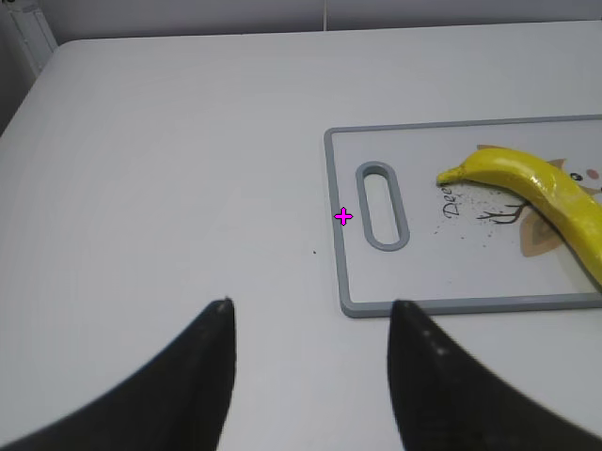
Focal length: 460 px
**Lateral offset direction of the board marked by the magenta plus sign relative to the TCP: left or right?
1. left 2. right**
2

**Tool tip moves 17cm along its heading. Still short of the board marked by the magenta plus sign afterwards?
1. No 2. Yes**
2

